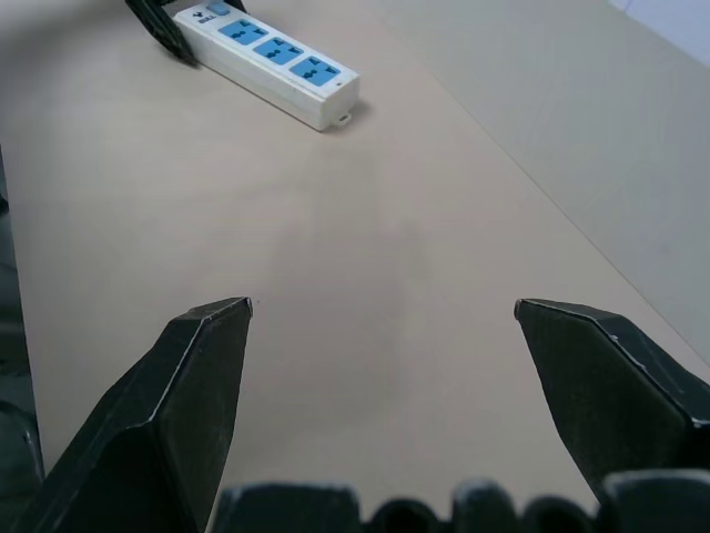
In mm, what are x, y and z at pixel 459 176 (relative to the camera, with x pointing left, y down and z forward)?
(-97, -78, 381)

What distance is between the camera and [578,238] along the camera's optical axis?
14.28 inches

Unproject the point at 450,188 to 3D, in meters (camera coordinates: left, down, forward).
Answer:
(-0.086, -0.065, 0.370)

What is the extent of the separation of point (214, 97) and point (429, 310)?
26.2cm

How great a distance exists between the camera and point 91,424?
0.193ft

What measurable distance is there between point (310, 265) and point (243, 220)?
0.195 ft

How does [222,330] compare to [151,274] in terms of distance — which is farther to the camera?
[151,274]

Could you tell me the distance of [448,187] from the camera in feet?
1.216

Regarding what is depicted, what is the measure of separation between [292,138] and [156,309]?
18.5 centimetres

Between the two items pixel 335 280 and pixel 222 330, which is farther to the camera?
pixel 335 280

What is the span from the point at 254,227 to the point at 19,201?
154 mm

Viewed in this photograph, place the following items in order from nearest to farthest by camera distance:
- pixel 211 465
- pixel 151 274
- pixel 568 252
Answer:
pixel 211 465
pixel 151 274
pixel 568 252

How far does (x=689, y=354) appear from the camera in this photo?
1.021ft

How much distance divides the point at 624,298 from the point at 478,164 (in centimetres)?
16.1

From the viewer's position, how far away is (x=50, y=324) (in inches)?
9.59

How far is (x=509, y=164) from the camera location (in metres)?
0.402

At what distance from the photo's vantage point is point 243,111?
0.379 meters

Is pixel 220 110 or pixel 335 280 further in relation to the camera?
pixel 220 110

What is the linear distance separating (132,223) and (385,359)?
189 mm

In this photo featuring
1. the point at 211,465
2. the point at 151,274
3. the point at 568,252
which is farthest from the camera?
the point at 568,252

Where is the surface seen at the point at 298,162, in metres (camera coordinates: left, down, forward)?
(0.040, -0.083, 0.354)

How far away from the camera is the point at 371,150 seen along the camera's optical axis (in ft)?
1.245

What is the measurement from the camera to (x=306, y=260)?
0.300 meters
